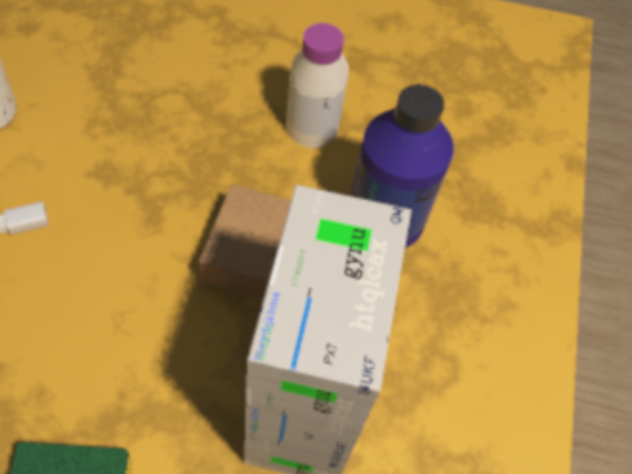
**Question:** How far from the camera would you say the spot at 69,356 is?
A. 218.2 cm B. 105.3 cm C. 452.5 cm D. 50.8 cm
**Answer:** D. 50.8 cm

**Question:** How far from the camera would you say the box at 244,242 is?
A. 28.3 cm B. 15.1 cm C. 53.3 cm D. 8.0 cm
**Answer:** C. 53.3 cm

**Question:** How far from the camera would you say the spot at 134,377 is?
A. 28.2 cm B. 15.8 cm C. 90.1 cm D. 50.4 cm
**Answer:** D. 50.4 cm

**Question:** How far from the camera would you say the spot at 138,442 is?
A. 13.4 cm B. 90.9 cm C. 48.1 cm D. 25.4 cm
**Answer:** C. 48.1 cm

